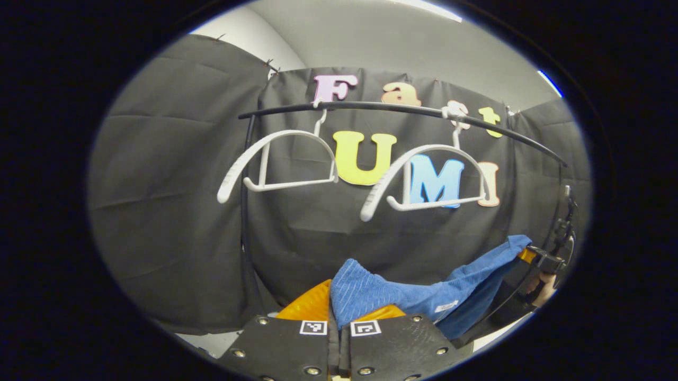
1. Could you estimate how far the black rail at (392, 108) is from the camera, in centimetres?
27.9
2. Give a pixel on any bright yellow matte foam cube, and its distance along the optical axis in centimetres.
not in frame
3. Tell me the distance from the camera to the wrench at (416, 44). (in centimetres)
not in the image
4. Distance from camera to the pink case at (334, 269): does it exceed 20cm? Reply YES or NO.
not in view
